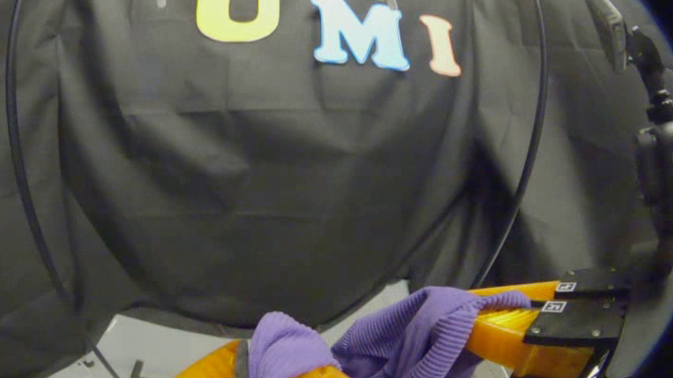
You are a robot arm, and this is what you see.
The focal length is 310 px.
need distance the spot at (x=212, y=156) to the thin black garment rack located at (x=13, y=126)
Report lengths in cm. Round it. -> Roughly 49 cm
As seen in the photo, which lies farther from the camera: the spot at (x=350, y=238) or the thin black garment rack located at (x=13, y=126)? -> The spot at (x=350, y=238)
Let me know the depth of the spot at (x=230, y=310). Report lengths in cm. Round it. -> Roughly 84 cm
